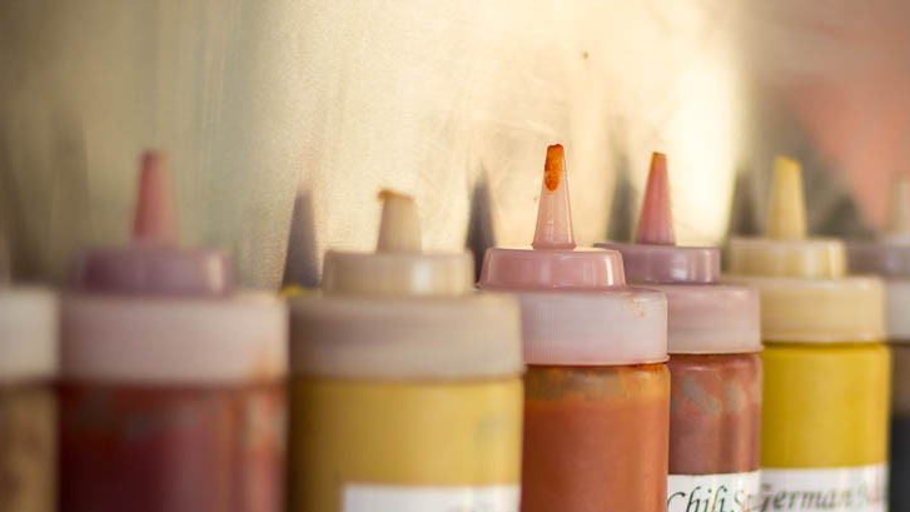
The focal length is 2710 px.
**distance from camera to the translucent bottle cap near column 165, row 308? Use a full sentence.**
In camera coordinates, the translucent bottle cap near column 165, row 308 has a depth of 69.7 cm.

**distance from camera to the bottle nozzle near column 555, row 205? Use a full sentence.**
In camera coordinates, the bottle nozzle near column 555, row 205 has a depth of 83.9 cm.

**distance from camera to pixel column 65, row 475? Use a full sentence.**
In camera coordinates, pixel column 65, row 475 has a depth of 70.0 cm.

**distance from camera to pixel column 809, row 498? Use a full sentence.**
In camera coordinates, pixel column 809, row 498 has a depth of 90.6 cm.

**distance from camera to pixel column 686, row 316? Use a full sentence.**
In camera coordinates, pixel column 686, row 316 has a depth of 84.8 cm.

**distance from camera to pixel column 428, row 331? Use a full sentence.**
In camera coordinates, pixel column 428, row 331 has a depth of 73.9 cm.

